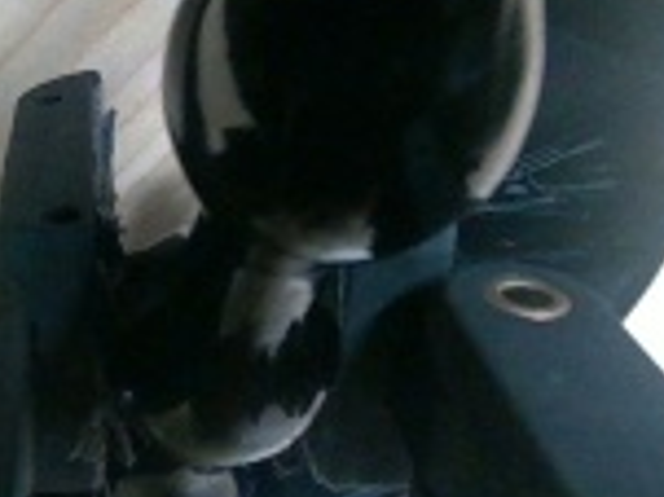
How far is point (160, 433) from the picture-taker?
88 millimetres

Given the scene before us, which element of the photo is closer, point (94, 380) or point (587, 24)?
point (94, 380)

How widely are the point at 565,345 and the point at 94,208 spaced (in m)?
0.04

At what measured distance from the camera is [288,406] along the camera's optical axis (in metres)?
0.09

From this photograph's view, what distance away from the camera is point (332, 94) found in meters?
0.07

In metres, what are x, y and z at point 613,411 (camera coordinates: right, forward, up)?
(0.018, 0.070, -0.011)

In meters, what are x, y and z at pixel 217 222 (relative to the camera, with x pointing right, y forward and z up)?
(-0.009, 0.078, 0.002)

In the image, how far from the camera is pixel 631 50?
0.17m

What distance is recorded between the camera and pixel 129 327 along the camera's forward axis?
0.288 feet

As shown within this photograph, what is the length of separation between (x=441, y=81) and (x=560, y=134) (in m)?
0.09

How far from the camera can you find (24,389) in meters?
0.07

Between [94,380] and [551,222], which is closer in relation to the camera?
[94,380]

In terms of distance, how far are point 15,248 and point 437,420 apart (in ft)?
0.12

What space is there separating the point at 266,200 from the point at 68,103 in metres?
0.04

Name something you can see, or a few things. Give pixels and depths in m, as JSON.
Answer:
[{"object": "stem", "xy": [257, 380], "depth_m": 0.085}]

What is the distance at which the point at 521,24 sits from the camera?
65 millimetres

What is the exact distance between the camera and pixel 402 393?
0.09 meters

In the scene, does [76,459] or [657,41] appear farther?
[657,41]
